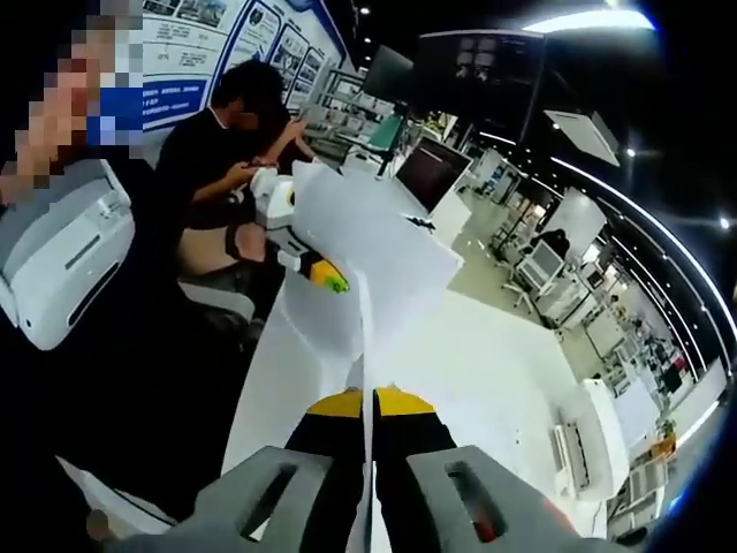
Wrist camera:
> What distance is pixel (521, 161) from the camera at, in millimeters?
4391 mm
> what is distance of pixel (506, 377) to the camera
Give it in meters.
0.553 m
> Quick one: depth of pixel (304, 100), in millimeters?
3055 mm
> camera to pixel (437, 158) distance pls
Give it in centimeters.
74.1 cm
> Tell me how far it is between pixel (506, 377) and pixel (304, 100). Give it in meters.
4.283 m
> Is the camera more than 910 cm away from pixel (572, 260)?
No
